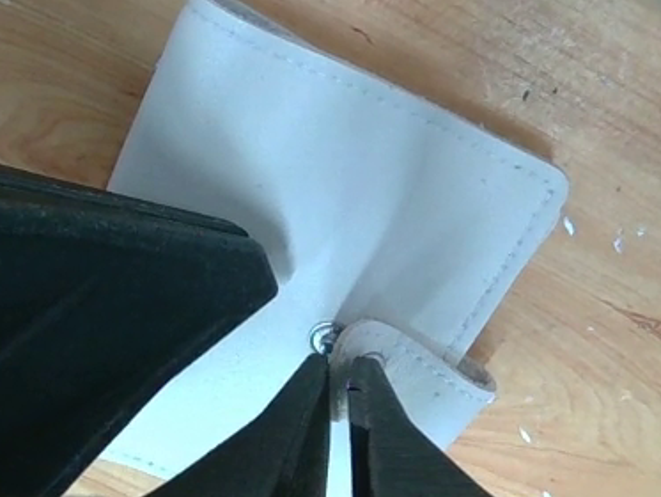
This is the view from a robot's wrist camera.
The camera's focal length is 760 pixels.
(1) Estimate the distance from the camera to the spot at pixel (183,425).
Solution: 0.18 meters
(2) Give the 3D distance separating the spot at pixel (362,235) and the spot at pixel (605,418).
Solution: 0.08 meters
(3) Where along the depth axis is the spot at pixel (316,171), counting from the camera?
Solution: 0.14 meters
